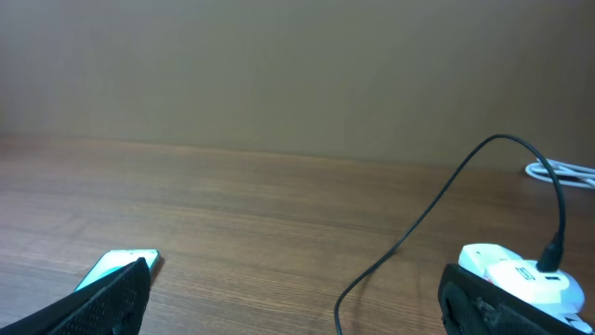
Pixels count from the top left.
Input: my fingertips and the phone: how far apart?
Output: 334 millimeters
